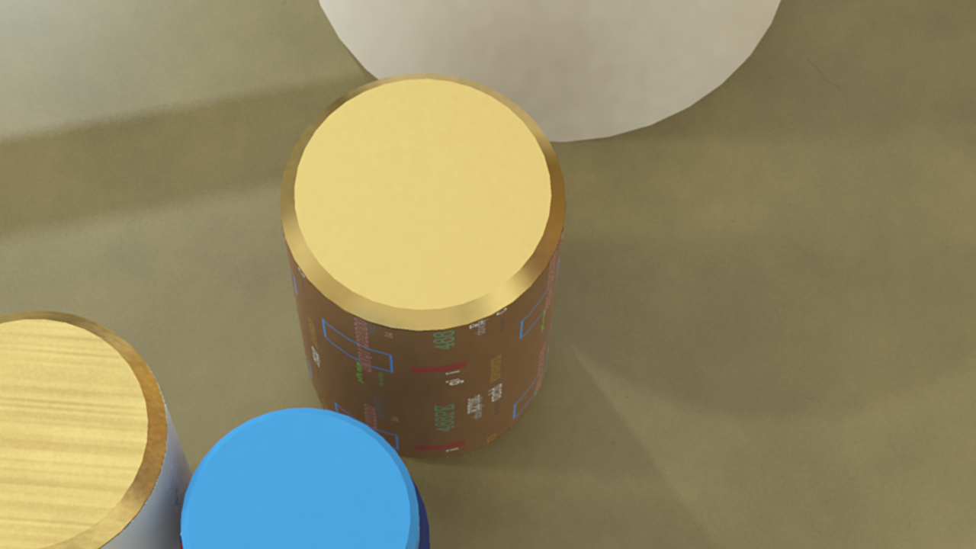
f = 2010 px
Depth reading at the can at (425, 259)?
50.9 cm from the camera.

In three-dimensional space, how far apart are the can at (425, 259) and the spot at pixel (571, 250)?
Roughly 13.0 cm in a straight line.

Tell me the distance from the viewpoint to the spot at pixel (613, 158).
Roughly 64.5 cm.

